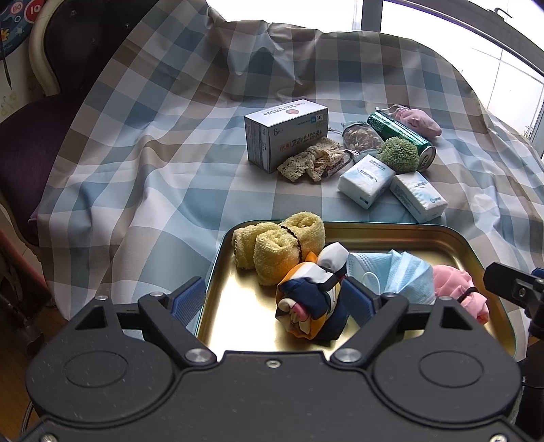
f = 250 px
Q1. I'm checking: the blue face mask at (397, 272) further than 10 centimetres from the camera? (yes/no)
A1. yes

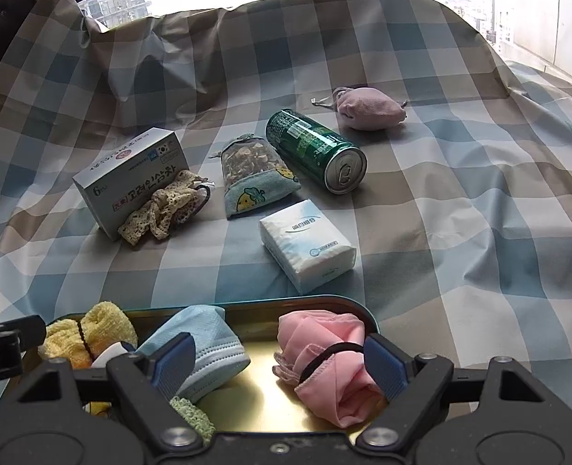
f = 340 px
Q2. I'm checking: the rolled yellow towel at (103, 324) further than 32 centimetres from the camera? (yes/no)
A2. no

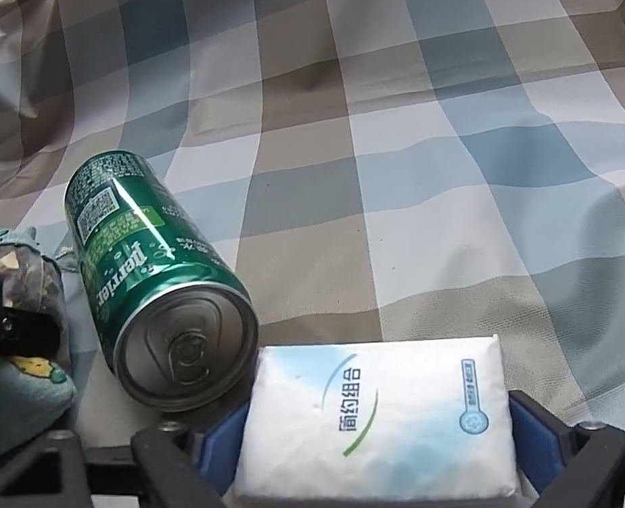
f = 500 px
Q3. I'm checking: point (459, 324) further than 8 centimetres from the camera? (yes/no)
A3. yes

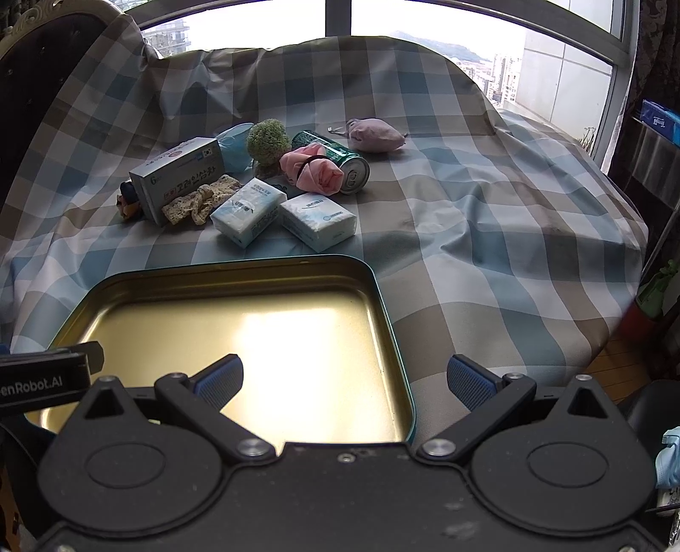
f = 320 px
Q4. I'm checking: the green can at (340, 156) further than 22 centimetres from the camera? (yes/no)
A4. yes

